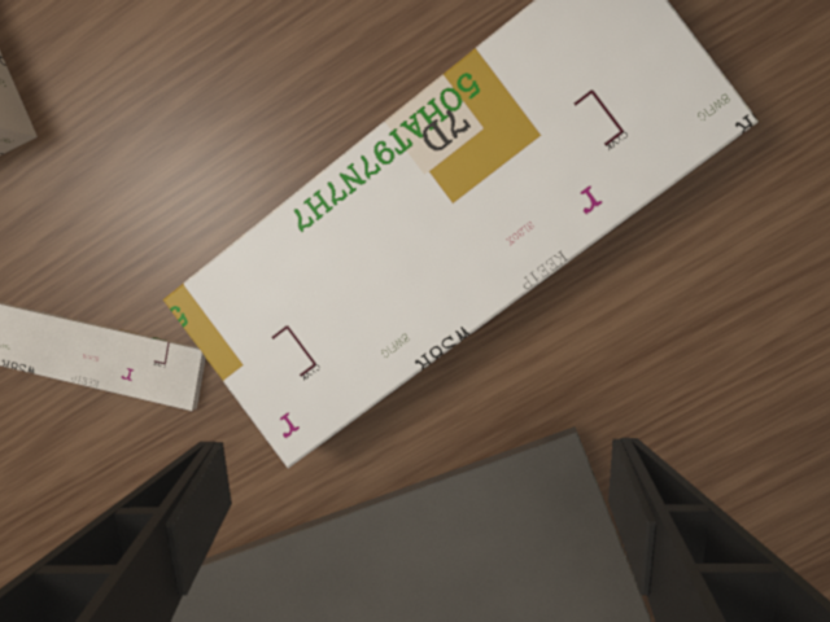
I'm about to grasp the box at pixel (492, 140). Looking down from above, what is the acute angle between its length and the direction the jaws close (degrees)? 36
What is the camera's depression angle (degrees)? 81
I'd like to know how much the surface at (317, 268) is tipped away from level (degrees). 0
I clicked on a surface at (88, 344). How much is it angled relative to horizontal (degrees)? 0
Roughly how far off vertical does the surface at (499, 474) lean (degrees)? 90
